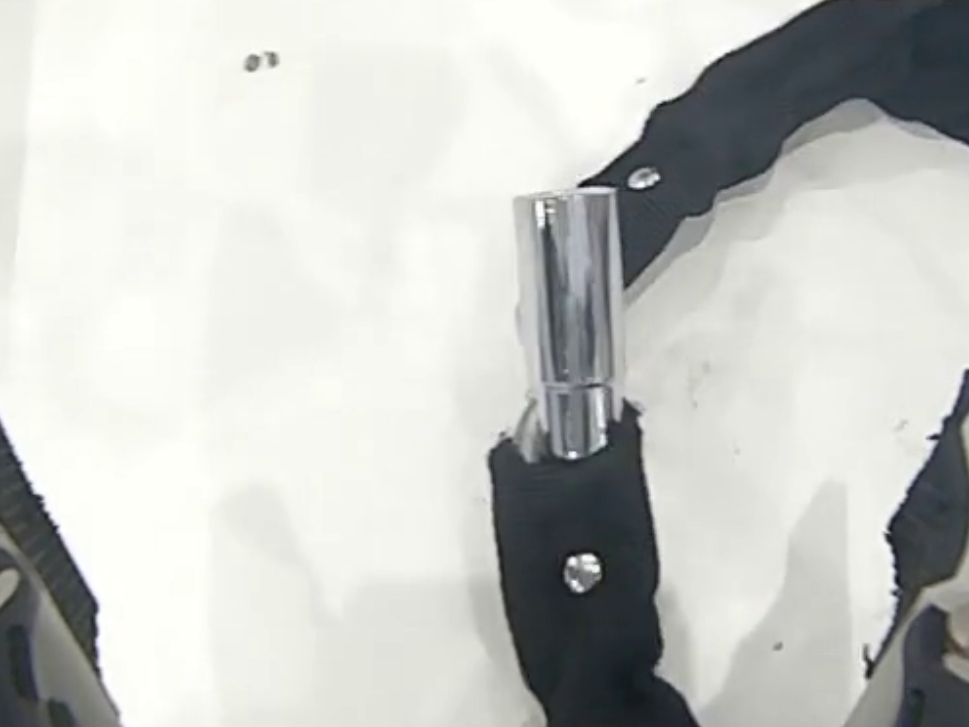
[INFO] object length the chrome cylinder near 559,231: 1.8 inches
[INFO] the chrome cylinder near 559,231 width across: 0.7 inches
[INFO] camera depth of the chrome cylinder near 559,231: 6.4 inches
